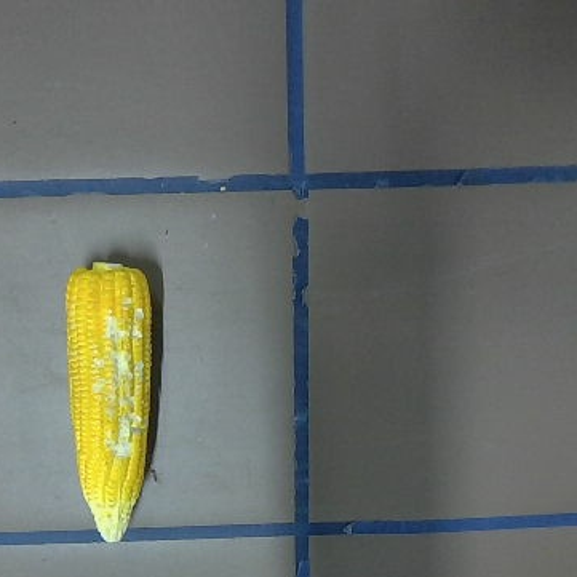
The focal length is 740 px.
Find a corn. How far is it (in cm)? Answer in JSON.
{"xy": [109, 294], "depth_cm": 43.4}
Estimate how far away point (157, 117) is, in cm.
45.0
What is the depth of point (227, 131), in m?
0.453
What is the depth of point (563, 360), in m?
0.494
